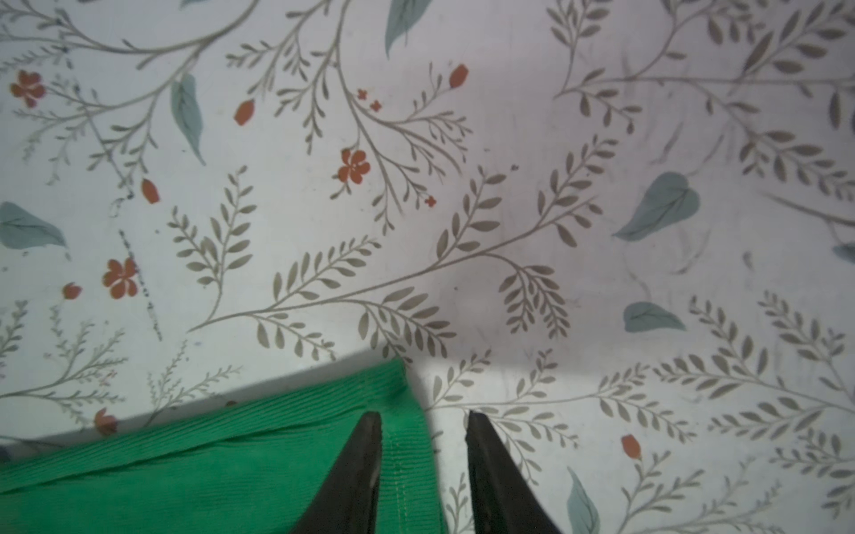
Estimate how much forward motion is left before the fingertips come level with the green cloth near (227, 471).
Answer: 0.014m
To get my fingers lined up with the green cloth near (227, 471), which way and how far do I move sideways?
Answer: 0.083m left
